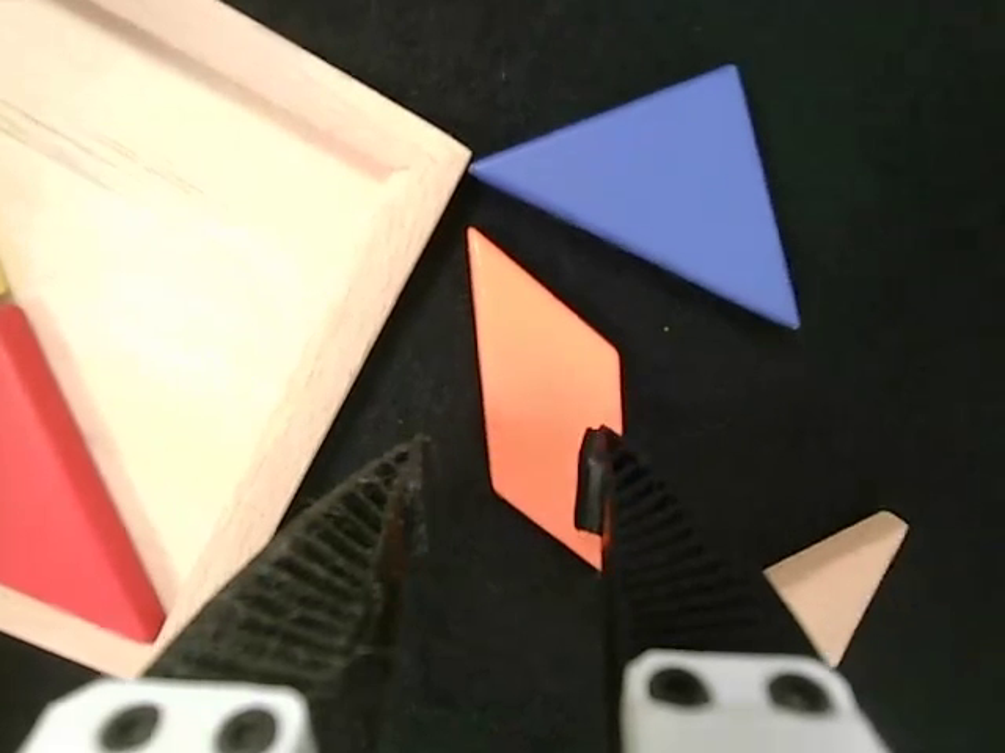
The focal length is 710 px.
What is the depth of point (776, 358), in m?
0.143
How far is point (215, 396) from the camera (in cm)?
13.6
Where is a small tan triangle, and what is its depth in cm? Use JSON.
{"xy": [840, 579], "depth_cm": 14.5}
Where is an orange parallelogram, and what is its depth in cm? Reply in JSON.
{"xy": [544, 385], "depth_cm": 13.6}
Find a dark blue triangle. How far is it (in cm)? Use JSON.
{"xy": [660, 179], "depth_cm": 12.5}
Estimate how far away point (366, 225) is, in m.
0.129
